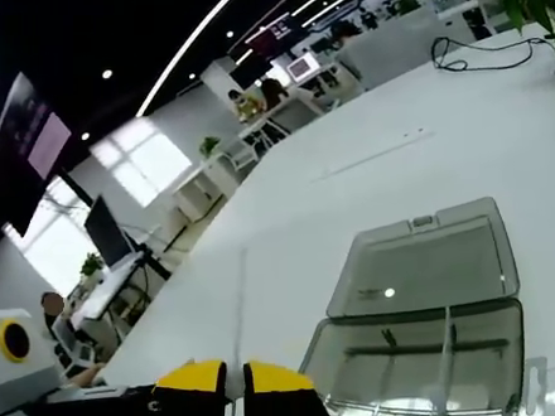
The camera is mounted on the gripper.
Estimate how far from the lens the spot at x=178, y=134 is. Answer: approx. 5.54 m
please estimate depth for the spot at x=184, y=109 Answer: approx. 5.79 m
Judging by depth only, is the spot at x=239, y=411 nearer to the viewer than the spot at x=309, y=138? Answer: yes
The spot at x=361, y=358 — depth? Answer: approx. 0.20 m
